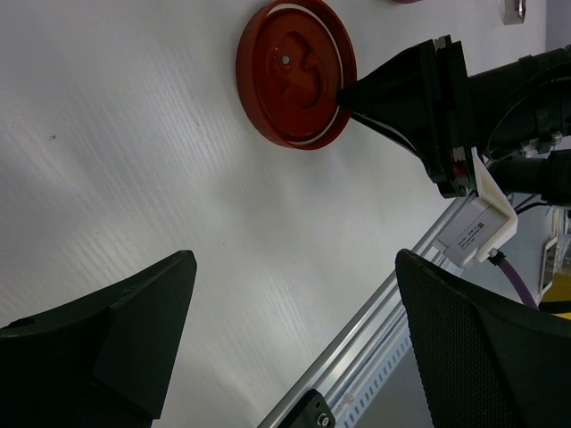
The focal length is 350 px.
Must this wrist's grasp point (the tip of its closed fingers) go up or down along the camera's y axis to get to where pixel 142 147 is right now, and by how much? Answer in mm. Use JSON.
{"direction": "up", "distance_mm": 61}

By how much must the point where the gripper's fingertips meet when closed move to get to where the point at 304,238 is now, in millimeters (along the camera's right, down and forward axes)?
(13, 3, 177)

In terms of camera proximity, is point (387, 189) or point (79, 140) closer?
point (79, 140)

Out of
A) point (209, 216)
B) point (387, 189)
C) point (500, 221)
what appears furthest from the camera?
point (387, 189)

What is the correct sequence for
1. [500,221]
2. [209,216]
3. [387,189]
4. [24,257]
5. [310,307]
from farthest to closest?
[387,189], [310,307], [209,216], [500,221], [24,257]

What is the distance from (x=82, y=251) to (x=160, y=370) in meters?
0.126

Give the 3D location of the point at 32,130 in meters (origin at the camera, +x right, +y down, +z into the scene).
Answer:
(-0.135, -0.044, 0.180)

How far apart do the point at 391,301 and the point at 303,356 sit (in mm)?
153

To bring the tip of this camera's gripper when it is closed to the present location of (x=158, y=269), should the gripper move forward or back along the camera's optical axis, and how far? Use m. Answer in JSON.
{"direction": "back", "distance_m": 0.031}

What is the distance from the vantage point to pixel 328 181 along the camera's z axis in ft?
1.097

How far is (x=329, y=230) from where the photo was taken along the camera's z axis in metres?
0.347

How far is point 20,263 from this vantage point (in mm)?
186

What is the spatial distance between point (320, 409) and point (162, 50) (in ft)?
1.224

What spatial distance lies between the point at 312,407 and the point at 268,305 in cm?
14.6

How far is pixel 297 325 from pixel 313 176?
0.145 metres

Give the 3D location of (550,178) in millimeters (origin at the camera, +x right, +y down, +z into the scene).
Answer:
(408, -56, 541)

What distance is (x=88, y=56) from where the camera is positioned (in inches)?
7.51

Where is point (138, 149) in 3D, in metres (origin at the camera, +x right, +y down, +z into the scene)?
(-0.094, -0.041, 0.216)

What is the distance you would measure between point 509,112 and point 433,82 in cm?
5.4

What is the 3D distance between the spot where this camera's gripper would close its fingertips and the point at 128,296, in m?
0.071

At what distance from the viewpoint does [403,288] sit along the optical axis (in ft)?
0.459

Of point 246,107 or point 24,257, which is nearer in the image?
point 24,257

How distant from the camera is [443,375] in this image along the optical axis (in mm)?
101

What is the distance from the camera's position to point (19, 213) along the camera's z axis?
0.182 metres

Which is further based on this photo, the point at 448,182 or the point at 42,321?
the point at 448,182

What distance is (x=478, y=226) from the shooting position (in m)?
0.220

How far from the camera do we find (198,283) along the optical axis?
26.0cm
